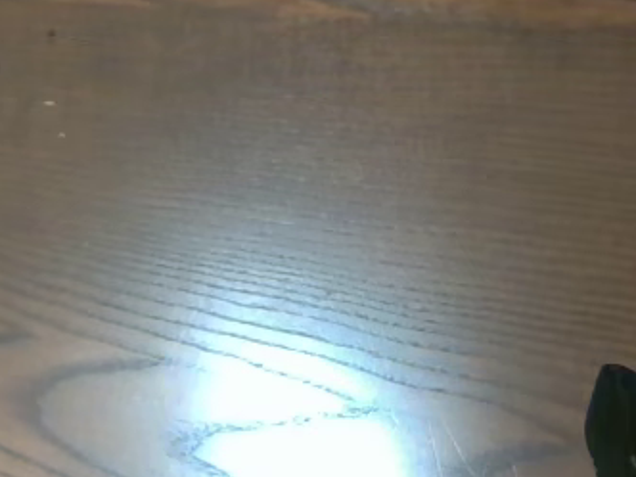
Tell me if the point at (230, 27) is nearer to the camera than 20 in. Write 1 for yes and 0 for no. 1
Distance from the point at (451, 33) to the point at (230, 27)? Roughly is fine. The distance is about 4 in.
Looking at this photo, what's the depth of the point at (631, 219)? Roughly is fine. 11 in from the camera.
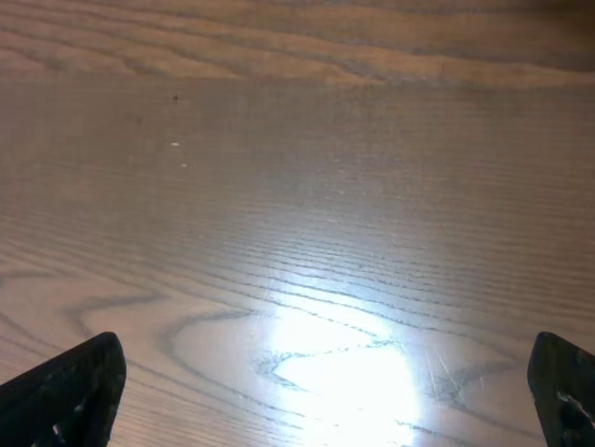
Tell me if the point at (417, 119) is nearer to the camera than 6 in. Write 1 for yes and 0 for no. 0
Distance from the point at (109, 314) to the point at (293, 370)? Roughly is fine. The distance is about 7 in.
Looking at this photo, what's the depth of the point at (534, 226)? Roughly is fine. 10 in from the camera.
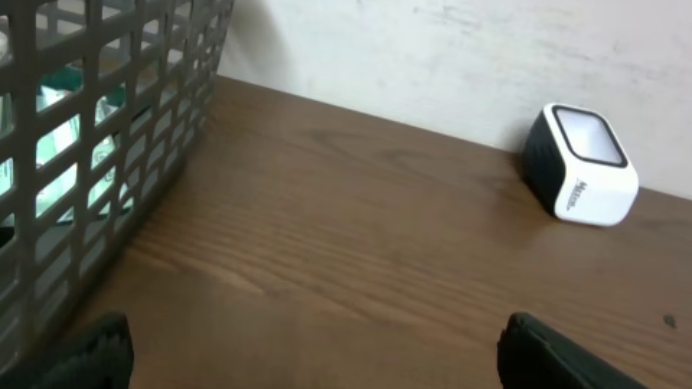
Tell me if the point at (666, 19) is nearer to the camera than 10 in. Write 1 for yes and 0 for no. 0
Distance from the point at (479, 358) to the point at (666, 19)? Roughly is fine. The distance is about 18 in.
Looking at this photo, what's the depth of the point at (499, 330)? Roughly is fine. 14 in from the camera.
